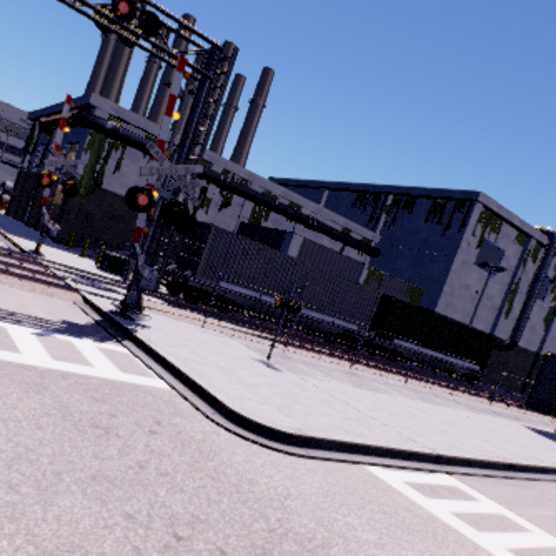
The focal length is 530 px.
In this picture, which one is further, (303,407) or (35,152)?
(35,152)

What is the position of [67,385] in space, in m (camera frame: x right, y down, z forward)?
(-3.47, 1.78, 8.39)

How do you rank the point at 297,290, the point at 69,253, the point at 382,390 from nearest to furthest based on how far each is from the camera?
the point at 297,290 < the point at 382,390 < the point at 69,253

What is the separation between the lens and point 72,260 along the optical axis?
28.6 m

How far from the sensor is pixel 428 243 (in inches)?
2017

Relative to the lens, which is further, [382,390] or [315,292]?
[315,292]

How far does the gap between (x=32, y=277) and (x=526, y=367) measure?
2234 inches

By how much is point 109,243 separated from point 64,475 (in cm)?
3343

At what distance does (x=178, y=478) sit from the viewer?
6394 millimetres

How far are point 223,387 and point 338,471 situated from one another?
322 centimetres

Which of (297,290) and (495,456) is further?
(297,290)

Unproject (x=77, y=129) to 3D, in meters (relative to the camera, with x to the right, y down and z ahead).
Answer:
(-15.96, -11.60, 42.19)

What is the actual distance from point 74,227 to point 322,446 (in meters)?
33.6

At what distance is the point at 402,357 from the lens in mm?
44577

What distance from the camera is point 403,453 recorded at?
448 inches

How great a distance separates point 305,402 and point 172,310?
392 inches

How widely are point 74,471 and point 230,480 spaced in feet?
7.22

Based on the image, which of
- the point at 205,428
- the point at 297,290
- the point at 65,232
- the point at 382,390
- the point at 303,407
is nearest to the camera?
the point at 205,428

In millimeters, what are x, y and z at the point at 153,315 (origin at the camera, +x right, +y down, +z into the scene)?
(-4393, 1367, 18363)

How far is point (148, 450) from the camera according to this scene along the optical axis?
694 centimetres

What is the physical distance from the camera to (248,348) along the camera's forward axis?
19.9 metres

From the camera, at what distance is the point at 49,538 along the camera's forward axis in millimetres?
4236

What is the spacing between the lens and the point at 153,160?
15317mm
